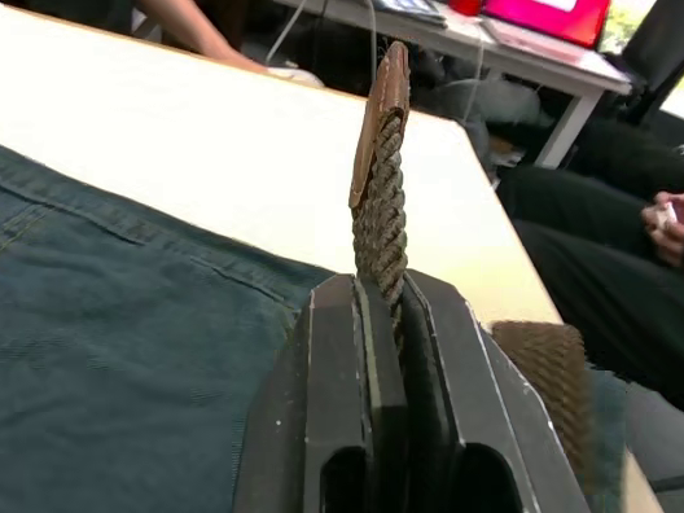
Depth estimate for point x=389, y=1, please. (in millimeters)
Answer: 1136
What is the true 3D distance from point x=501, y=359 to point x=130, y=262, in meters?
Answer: 0.215
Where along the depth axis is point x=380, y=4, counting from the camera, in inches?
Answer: 43.5
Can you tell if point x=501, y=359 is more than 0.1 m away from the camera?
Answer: no
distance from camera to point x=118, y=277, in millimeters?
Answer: 233
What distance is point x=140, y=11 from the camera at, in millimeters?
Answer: 846
